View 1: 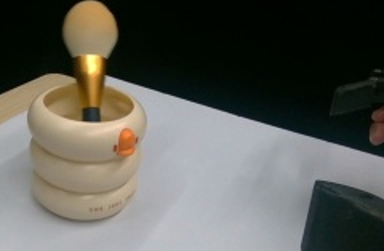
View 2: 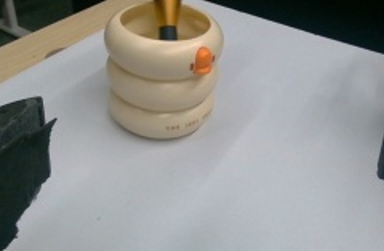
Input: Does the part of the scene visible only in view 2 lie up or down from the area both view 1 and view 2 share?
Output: down
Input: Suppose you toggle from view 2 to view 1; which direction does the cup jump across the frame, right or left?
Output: left
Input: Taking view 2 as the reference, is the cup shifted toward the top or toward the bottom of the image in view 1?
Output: toward the bottom
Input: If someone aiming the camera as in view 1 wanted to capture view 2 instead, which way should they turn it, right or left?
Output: left
